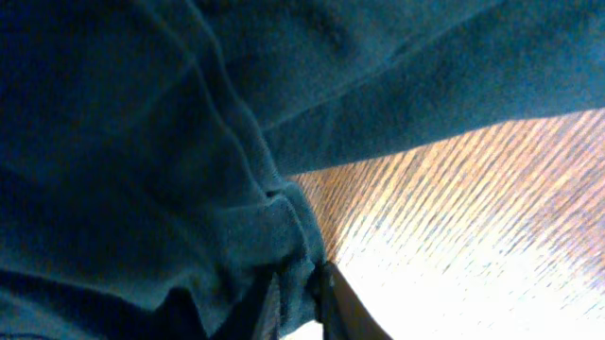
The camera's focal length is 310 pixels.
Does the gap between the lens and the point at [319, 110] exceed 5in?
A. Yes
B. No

B

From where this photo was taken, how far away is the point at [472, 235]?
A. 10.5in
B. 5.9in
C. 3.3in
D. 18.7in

C

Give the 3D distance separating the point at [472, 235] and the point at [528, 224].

0.6in

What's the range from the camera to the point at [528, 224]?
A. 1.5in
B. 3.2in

B

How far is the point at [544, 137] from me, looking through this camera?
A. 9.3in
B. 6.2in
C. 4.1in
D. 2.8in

D

